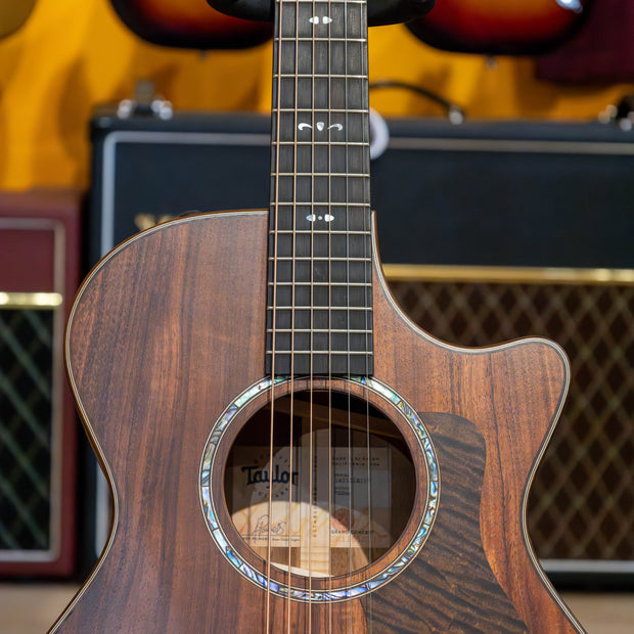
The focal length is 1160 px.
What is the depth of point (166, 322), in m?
0.63
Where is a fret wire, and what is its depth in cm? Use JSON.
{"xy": [320, 330], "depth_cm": 63.7}
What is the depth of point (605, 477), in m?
0.91
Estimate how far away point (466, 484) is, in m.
0.62
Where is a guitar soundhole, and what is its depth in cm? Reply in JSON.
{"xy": [320, 487], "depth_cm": 67.4}
